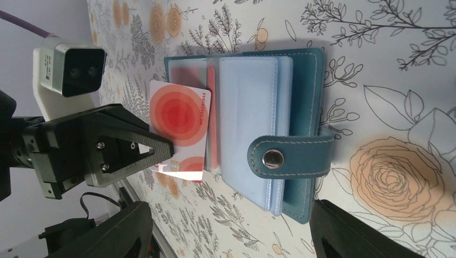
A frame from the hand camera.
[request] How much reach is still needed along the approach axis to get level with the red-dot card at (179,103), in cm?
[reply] 10.7
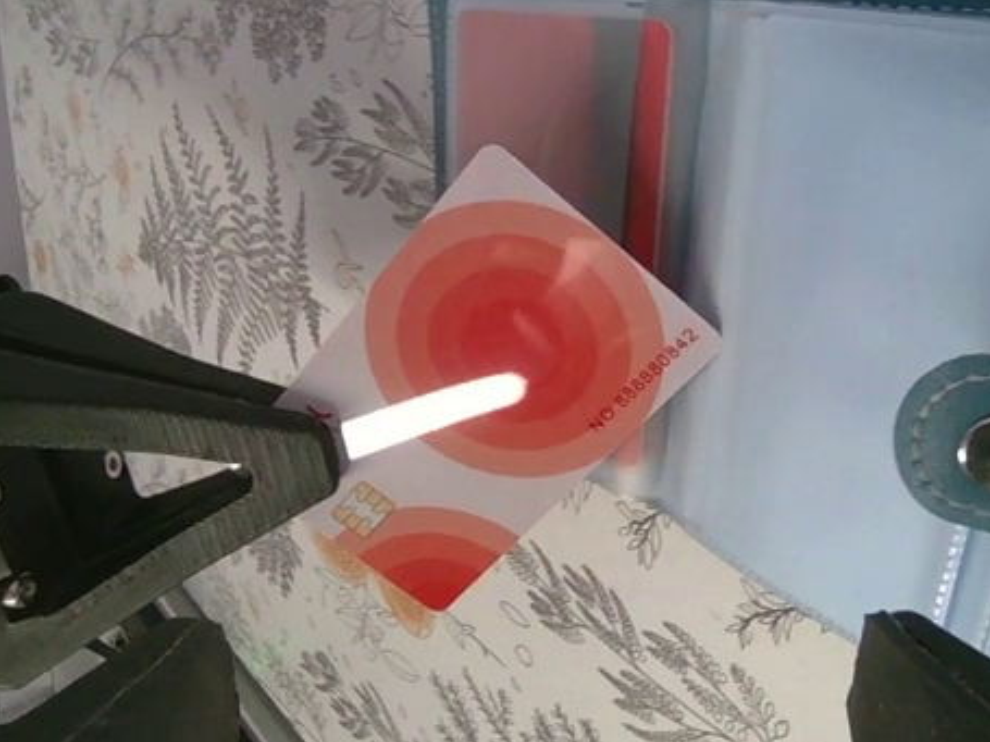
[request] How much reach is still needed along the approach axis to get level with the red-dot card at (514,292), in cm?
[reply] 7.5
